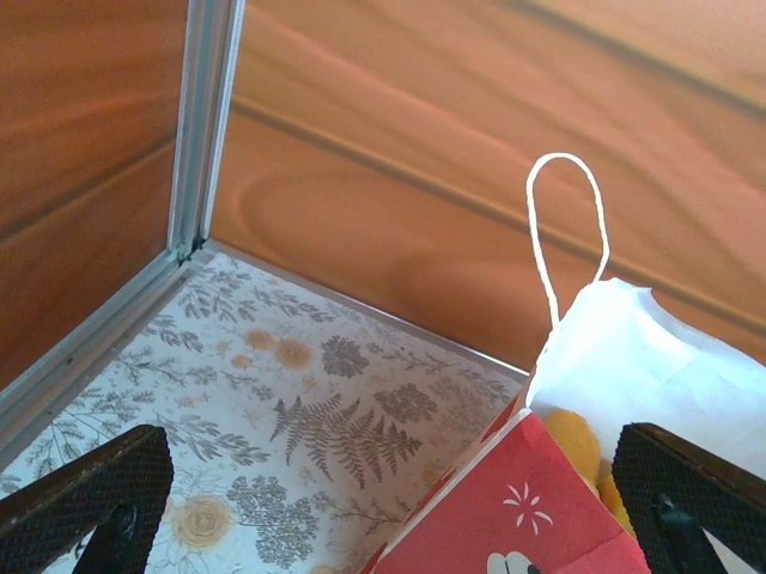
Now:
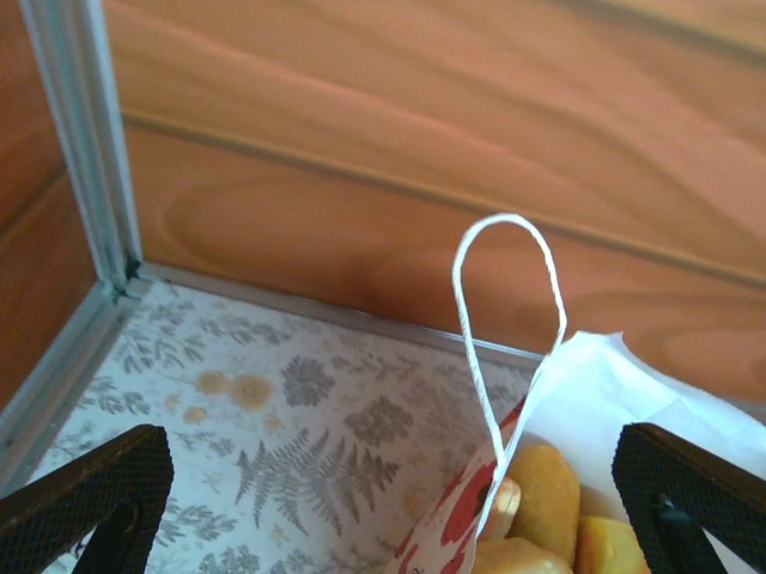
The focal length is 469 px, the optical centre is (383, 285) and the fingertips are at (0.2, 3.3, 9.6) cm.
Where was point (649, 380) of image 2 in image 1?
[672, 339]
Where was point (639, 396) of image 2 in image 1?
[662, 357]
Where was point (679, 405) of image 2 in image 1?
[698, 362]
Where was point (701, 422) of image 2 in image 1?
[718, 377]
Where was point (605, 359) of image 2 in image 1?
[633, 315]
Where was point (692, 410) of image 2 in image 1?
[710, 366]
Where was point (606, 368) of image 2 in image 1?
[633, 326]
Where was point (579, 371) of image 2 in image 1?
[608, 331]
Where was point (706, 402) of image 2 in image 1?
[724, 353]
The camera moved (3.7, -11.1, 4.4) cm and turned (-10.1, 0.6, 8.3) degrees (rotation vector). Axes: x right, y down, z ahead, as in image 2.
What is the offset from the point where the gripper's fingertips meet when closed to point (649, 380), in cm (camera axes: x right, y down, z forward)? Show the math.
Same point in image 1: (672, 339)
Lens distortion: small
Corrected for the turn = (672, 339) rotated by (10.1, -0.6, -8.3) degrees = (665, 214)
Disparity in y = 214 - 380 = -166 px
Pixels from centre = 214 - 285 = -71 px
Depth = (focal length * move down - pixels from centre * move ahead) / disparity = (469 * (-11.1) - (-71) * 4.4) / (-166) = (-5205.9 - (-312.4)) / (-166) = -4893.5 / (-166) = 29.5 cm
Right of the camera: about 16.9 cm
Down from the camera: about 6.1 cm
From the fingertips = (right, down, depth) - fingertips = (16.9, 6.1, 29.5) - (0.2, 3.3, 9.6) = (16.7, 2.8, 19.9) cm
If I closed now, would that point be between the fingertips? no
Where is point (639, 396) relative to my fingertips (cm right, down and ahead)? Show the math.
Same point in image 1: (662, 357)
Lens distortion: small
Corrected for the turn = (662, 357) rotated by (10.1, -0.6, -8.3) degrees = (656, 234)
Disparity in y = 234 - 396 = -162 px
Pixels from centre = 234 - 285 = -51 px
Depth = (focal length * move down - pixels from centre * move ahead) / disparity = (469 * (-11.1) - (-51) * 4.4) / (-162) = (-5205.9 - (-224.4)) / (-162) = -4981.5 / (-162) = 30.8 cm
Right of the camera: about 17.0 cm
Down from the camera: about 7.4 cm
From the fingertips = (right, down, depth) - fingertips = (17.0, 7.4, 30.8) - (0.2, 3.3, 9.6) = (16.8, 4.1, 21.2) cm
If I closed now, would that point be between the fingertips? no
